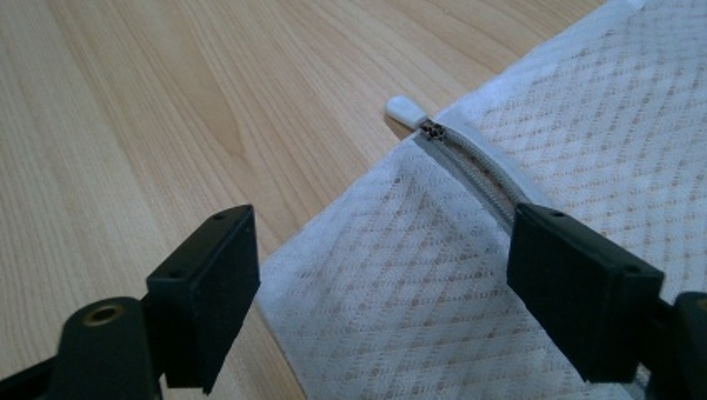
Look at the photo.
- Of the spot at pixel [247, 284] and the spot at pixel [366, 275], which is a longer way from the camera?
- The spot at pixel [366, 275] is the more distant one.
- How far off is the spot at pixel [330, 117] from whoever took this picture, in m?
- Estimated at 0.147 meters.
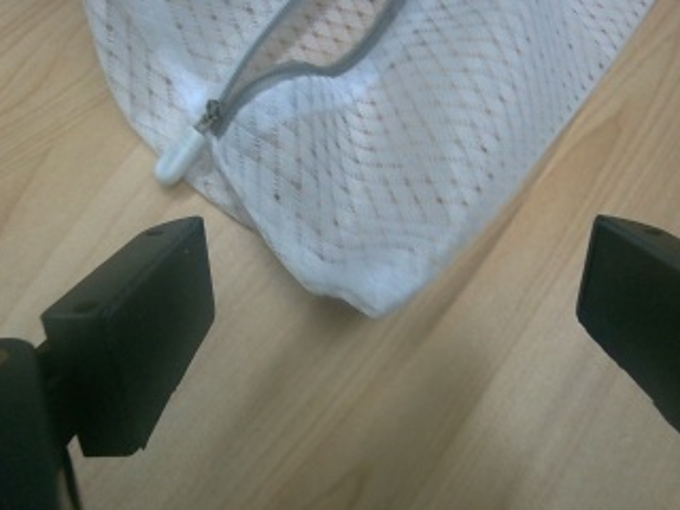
- Of the spot at pixel [479, 164] and the spot at pixel [296, 479], which is a longer way from the camera?
- The spot at pixel [479, 164] is the more distant one.
- How far off is the spot at pixel [32, 360] from whoever took this picture, in m?
- Estimated at 0.063 meters.
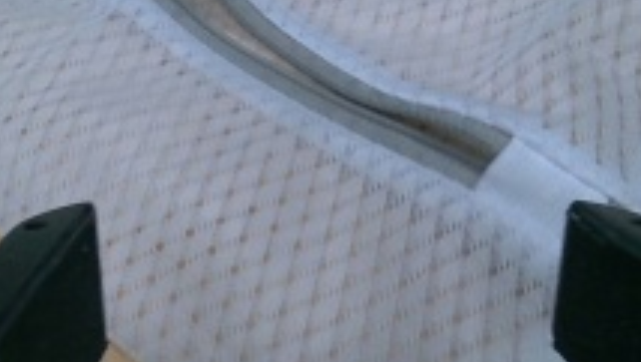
- Of the spot at pixel [181, 318] and the spot at pixel [600, 97], which is a longer way from the camera?
- The spot at pixel [600, 97] is the more distant one.
- How far off is the spot at pixel [615, 237] from whoever took this picture, in m?
- Estimated at 0.085 meters.
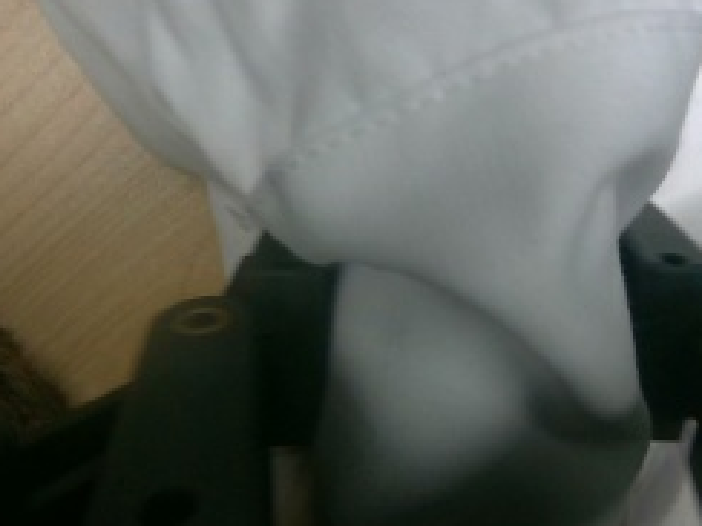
- Of the spot at pixel [90, 314] and the spot at pixel [199, 369], which is a longer way from the camera?
- The spot at pixel [90, 314] is the more distant one.
- How far off is the spot at pixel [96, 179] from whoever took this picture, in m?
- Estimated at 0.150 meters.
